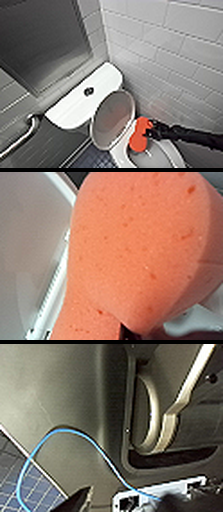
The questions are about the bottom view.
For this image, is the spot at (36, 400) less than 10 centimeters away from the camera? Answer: Nope
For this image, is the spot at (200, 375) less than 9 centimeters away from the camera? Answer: Nope
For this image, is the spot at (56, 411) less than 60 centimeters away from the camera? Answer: Yep
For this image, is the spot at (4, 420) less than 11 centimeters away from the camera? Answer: Nope
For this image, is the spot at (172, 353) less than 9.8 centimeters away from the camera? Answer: Nope
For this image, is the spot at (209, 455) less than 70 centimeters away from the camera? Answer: Yep
